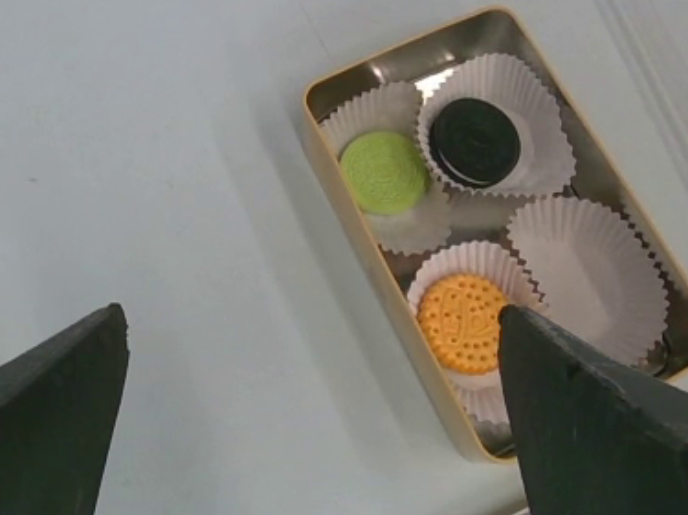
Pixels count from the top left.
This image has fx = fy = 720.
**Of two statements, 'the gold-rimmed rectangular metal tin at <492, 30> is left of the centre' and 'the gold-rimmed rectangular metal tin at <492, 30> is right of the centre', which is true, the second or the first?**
The second

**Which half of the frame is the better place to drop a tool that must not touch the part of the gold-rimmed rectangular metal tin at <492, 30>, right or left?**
Left

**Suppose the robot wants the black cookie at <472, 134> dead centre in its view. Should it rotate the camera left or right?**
Right

